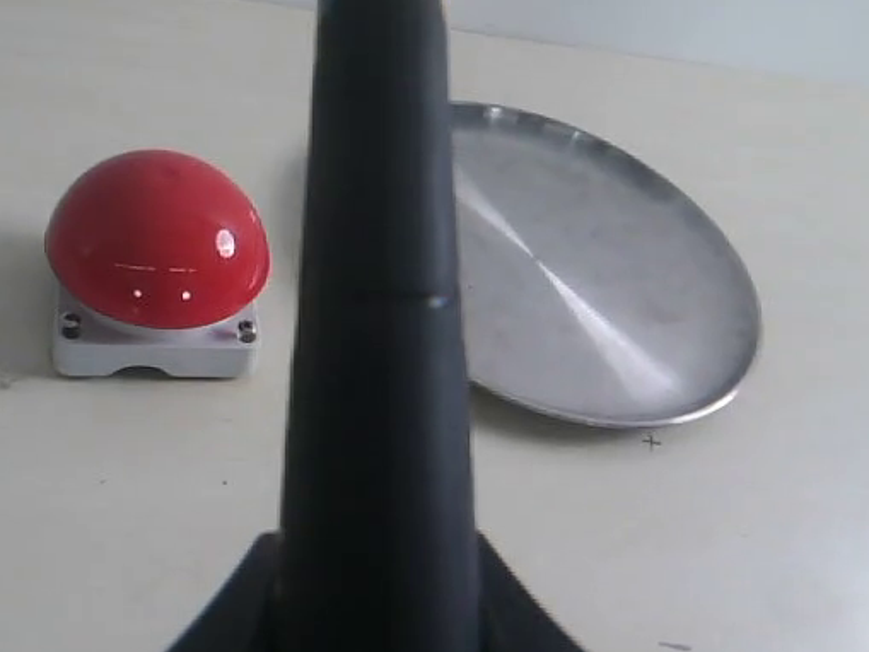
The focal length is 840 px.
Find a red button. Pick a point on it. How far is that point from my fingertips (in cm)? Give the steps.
Where the fingertips would meet: at (376, 589), depth ≈ 12.0 cm
Red button: at (154, 236), depth ≈ 33.7 cm
Ahead = object depth - fingertip depth = 33.7 - 12.0 = 21.7 cm
Right of the fingertips ≈ -8.6 cm
Down from the fingertips ≈ -8.3 cm
Total distance = √(ahead² + right² + down²) = √(21.7² + (-8.6)² + (-8.3)²) = 24.8 cm
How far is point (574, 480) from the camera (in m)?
0.389
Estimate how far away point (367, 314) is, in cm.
8.8
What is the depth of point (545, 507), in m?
0.374
